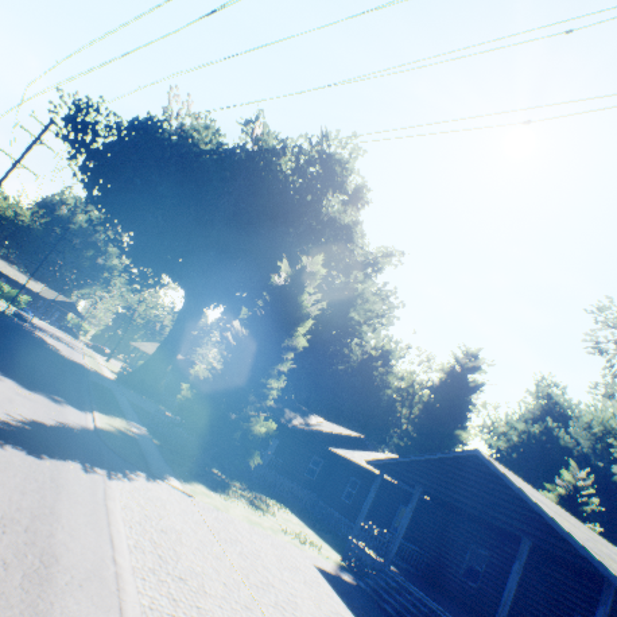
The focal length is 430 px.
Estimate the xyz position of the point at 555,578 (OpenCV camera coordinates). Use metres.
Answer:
(9.81, 10.79, 17.92)

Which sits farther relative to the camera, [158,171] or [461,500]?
[158,171]

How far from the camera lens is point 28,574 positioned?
5.79 m

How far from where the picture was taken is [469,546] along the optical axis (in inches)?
835

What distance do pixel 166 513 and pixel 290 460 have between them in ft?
70.1

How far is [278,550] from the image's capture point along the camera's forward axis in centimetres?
1515

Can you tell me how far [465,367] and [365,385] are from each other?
12963mm

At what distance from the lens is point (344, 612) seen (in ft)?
41.4

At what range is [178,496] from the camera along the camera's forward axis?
46.8 ft

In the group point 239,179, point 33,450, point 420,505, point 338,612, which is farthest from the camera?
point 239,179

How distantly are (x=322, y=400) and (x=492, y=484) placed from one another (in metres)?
39.4

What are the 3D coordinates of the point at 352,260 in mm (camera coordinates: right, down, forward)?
(6210, -7012, 63484)

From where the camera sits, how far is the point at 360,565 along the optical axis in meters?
20.5

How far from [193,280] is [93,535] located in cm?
3850

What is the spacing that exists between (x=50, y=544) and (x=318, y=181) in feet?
170

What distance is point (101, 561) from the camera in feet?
23.9

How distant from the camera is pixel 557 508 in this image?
18.1 meters

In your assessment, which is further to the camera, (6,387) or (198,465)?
(198,465)

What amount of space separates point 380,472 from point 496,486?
19.8 feet

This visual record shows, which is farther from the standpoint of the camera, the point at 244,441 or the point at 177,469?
the point at 244,441

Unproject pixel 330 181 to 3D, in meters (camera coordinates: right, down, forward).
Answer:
(2.69, -16.33, 55.44)

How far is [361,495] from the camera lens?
28.3m

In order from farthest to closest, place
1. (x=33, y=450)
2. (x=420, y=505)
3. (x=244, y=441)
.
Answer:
(x=420, y=505) → (x=244, y=441) → (x=33, y=450)
